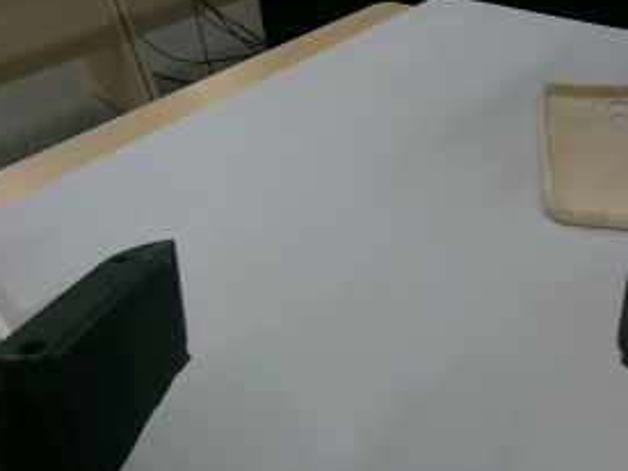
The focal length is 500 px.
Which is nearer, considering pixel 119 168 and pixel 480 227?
pixel 480 227

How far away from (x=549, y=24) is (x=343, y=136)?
0.303 meters

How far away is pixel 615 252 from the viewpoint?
0.883ft

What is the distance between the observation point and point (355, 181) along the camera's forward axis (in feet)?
1.151

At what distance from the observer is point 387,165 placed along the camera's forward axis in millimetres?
360

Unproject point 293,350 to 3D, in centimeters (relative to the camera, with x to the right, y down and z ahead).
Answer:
(-0.9, 5.7, 25.0)

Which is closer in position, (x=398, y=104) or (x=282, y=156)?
(x=282, y=156)

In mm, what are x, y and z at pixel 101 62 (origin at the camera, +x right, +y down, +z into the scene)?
(-775, -636, 1892)

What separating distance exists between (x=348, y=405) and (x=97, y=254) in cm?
19.3

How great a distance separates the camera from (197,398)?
23.7cm

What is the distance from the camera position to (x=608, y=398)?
0.207 meters

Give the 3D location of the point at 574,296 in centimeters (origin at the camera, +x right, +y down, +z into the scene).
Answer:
(13.9, 3.2, 25.1)

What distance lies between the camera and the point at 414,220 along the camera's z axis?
0.311m

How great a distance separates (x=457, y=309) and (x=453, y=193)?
101mm

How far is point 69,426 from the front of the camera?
6.5cm

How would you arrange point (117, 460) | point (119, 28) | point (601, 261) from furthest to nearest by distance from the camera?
point (119, 28)
point (601, 261)
point (117, 460)

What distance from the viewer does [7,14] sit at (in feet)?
4.679

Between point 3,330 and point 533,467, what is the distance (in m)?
0.192

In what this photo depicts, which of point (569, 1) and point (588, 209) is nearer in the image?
point (588, 209)

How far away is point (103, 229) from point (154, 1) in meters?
1.536

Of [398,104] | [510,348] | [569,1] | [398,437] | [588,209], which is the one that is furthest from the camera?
[569,1]

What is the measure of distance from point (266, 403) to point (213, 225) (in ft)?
0.457

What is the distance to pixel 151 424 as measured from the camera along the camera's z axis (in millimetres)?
231
